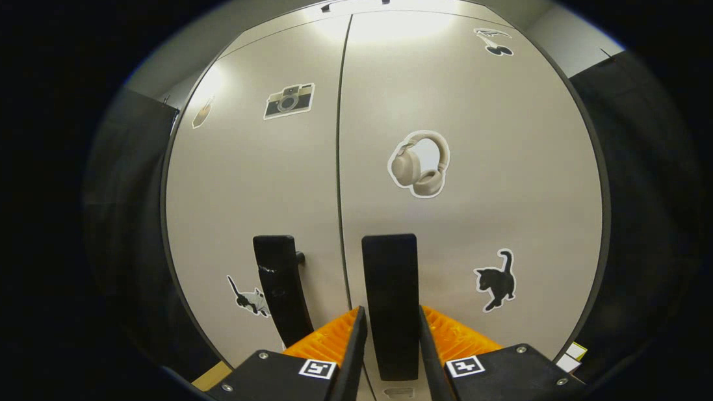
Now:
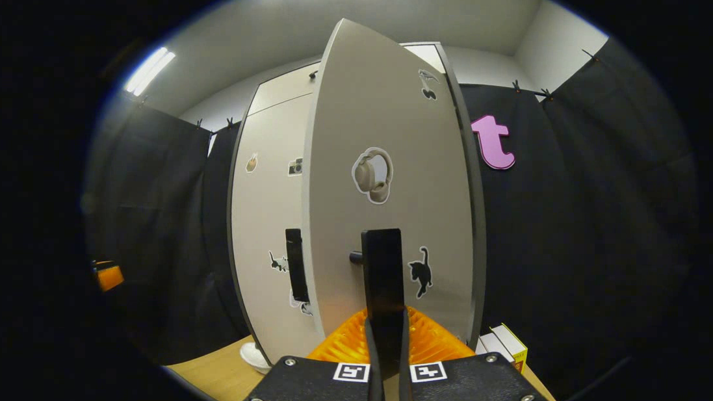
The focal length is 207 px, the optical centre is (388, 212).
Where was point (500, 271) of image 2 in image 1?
hidden
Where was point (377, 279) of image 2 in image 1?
moved
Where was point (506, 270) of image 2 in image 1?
hidden
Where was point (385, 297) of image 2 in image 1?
moved
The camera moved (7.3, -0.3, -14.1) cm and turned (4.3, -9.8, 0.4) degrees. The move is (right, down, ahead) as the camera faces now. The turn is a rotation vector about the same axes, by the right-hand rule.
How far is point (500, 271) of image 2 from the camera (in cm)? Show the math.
Match in image 1: hidden, so can't triangulate
Depth by eye ≈ 79.8 cm
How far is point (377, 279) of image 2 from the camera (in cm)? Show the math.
Match in image 1: it moved, so can't triangulate
Depth by eye ≈ 13.9 cm
